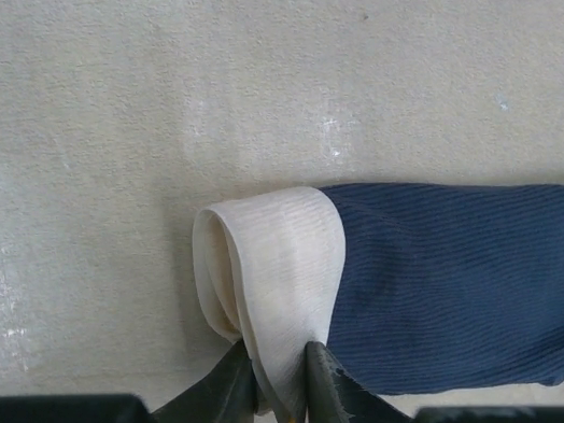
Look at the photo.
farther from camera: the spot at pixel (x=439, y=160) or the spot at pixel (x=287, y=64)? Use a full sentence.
Of the spot at pixel (x=439, y=160) and the spot at pixel (x=287, y=64), the more distant from the viewpoint is the spot at pixel (x=439, y=160).
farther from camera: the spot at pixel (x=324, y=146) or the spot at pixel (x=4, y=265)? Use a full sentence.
Of the spot at pixel (x=324, y=146) and the spot at pixel (x=4, y=265), the more distant from the viewpoint is the spot at pixel (x=324, y=146).
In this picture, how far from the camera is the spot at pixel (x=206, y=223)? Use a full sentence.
The spot at pixel (x=206, y=223) lies at roughly 13.3 centimeters from the camera.
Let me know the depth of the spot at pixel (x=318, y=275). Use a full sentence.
Measured from the camera, the spot at pixel (x=318, y=275) is 13.5 centimeters away.
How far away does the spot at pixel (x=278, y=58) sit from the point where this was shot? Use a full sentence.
Relative to the camera, the spot at pixel (x=278, y=58) sits at a depth of 14.2 centimeters.
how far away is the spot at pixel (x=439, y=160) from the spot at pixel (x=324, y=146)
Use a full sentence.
Between the spot at pixel (x=324, y=146) and the spot at pixel (x=439, y=160), the distance is 4.5 centimeters.
